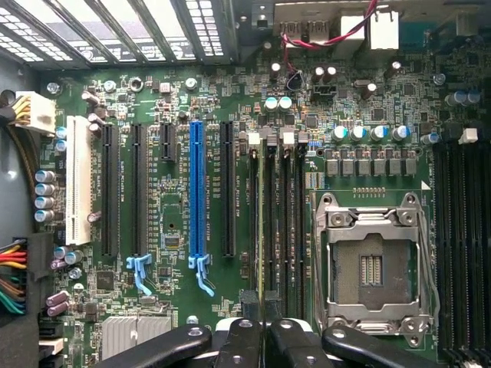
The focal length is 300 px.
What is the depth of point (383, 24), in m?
0.180
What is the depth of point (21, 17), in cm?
15.7
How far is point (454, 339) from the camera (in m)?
0.199
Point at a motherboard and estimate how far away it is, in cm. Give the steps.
Pixel: (217, 193)
Opposite edges: (37, 212), (438, 203)
Size in pixels = √((438 − 37)² + (212 − 203)²) = 401 px
Physical size ≈ 27.5 cm
Depth = focal length × physical size / size in pixels = 300 × 27.5 / 401 = 20.6 cm
